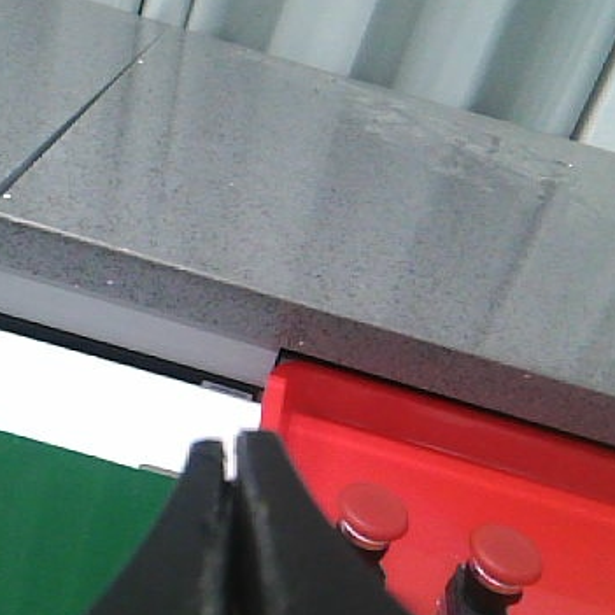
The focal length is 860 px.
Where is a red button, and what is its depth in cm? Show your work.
Location: (375, 514)
Opposite edges: (341, 491), (404, 533)
Size in pixels = √((404 - 341)² + (533 - 491)²) = 76 px
Actual size ≈ 3.8 cm
Distance from the camera = focal length · actual size / size in pixels = 860 · 3.8 / 76 = 43.0 cm
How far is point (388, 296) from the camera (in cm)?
62.0
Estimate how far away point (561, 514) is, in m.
0.604
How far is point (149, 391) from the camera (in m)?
0.609
